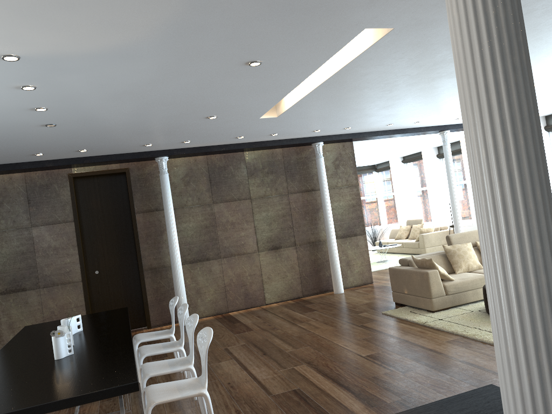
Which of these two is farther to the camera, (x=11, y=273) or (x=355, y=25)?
(x=11, y=273)

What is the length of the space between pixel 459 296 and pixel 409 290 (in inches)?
26.6

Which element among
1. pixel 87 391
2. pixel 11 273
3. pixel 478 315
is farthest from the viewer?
pixel 11 273

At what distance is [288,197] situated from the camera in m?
9.18

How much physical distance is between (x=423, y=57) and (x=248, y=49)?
1981 mm

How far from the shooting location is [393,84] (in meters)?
5.77

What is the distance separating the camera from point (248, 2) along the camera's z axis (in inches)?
120

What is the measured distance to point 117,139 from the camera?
21.9 ft

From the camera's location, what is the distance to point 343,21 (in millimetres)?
3578

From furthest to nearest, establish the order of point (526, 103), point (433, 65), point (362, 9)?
point (433, 65) → point (362, 9) → point (526, 103)

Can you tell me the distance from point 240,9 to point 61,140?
4.10 metres

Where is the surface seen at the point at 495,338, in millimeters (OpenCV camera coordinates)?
(521, 312, 1135)

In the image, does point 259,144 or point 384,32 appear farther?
point 259,144

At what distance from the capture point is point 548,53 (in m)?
5.36

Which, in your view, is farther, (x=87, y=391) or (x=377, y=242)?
(x=377, y=242)

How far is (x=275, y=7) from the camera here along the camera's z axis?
3.17 metres

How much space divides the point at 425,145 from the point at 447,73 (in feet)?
27.0

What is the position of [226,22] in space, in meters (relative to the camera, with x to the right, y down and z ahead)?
(-0.34, -1.27, 3.31)

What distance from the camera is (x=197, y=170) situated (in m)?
8.66

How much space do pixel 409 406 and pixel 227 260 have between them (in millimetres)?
5373

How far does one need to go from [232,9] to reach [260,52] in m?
0.90

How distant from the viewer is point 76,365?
357 centimetres

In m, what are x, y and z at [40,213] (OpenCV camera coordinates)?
(-3.85, 0.10, 7.81)
